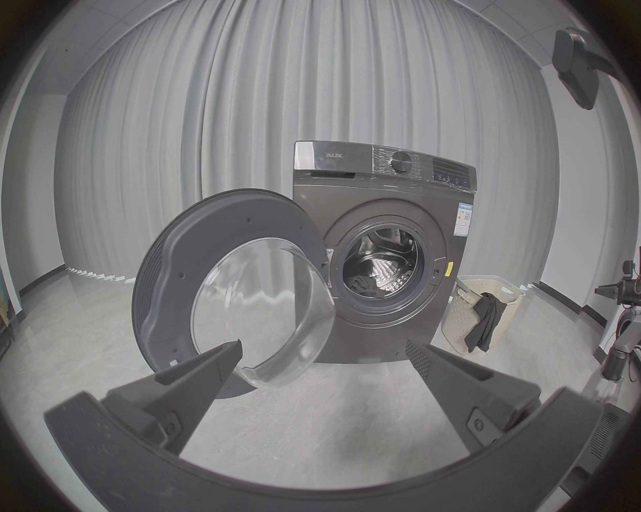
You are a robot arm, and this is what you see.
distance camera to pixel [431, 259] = 537 millimetres
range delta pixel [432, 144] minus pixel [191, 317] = 636 millimetres
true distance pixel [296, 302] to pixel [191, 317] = 242 millimetres
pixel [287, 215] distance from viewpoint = 335 millimetres
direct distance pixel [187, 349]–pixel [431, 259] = 688 millimetres
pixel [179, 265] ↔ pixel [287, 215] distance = 209 millimetres
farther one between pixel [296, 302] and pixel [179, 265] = pixel [296, 302]
